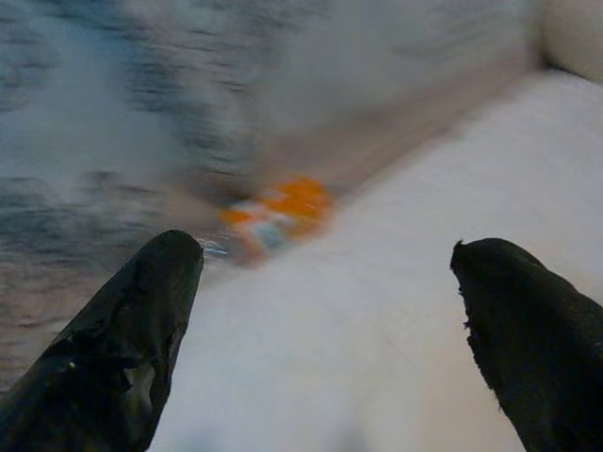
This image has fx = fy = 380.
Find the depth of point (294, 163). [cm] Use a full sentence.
From the lens, point (294, 163) is about 39.1 cm away.
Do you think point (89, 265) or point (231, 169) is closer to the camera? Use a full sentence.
For point (89, 265) versus point (231, 169), closer to the camera is point (89, 265).
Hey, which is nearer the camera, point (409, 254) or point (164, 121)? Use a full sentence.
Of point (164, 121) and point (409, 254), the one nearer the lens is point (164, 121).
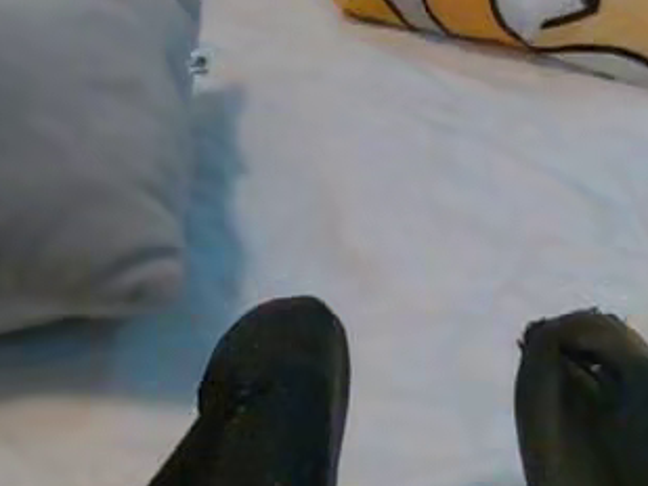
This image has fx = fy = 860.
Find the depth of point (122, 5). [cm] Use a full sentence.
From the lens, point (122, 5) is about 37.4 cm away.
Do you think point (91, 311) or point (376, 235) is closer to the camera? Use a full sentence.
For point (91, 311) versus point (376, 235), closer to the camera is point (91, 311).
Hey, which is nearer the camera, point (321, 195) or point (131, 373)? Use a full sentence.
Of point (131, 373) and point (321, 195), the one nearer the lens is point (131, 373).
